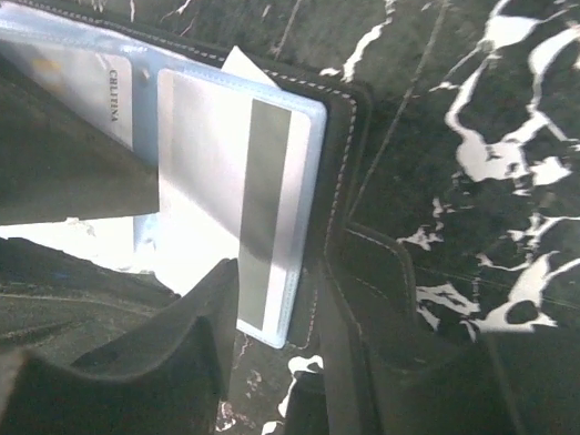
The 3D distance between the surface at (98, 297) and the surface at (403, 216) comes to 83 mm.
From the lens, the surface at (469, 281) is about 135 mm away.
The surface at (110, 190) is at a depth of 165 mm.
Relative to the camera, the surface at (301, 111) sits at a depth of 131 mm.
